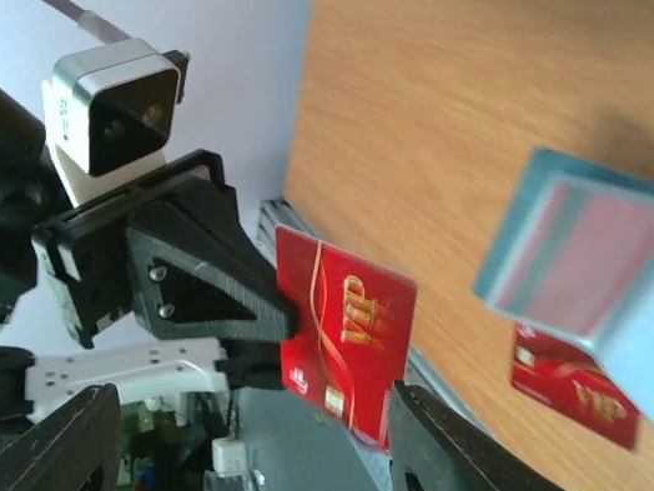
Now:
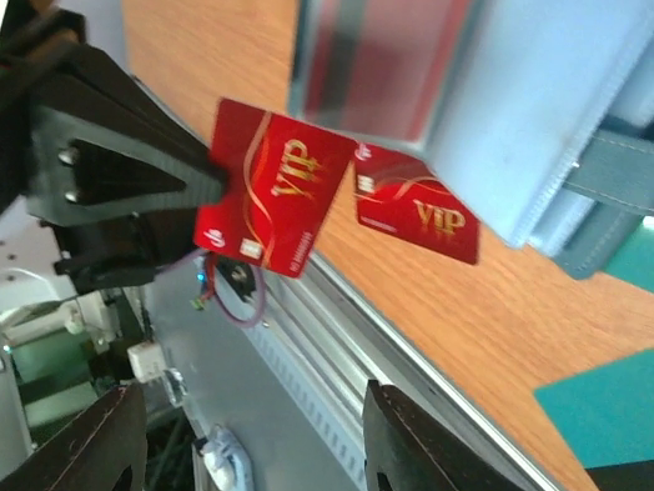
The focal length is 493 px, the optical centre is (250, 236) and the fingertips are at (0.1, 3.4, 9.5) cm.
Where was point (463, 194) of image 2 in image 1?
[630, 391]
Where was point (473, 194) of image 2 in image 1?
[643, 397]
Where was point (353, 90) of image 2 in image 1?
[541, 295]
